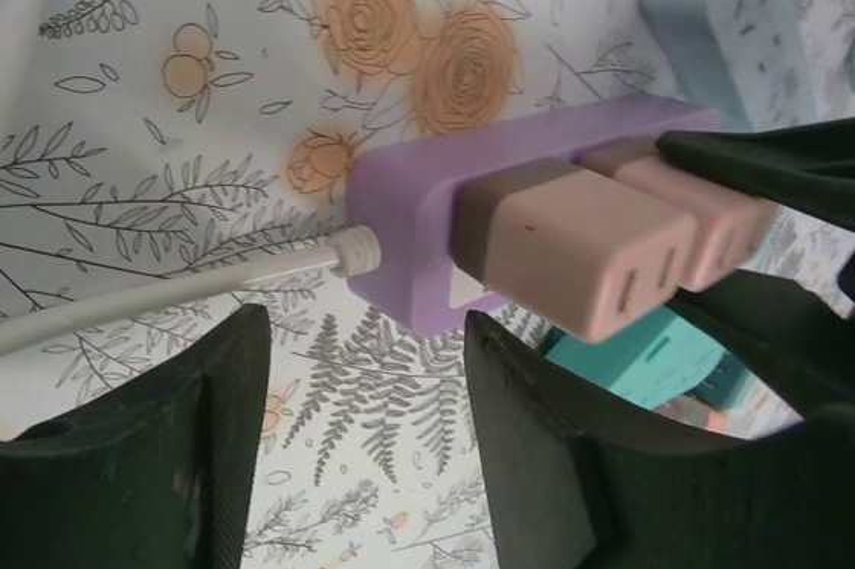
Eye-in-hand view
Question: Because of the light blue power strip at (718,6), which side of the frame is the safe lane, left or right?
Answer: left

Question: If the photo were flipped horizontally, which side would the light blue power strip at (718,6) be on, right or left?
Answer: left

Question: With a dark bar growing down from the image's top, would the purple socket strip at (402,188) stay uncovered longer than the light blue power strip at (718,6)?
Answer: yes

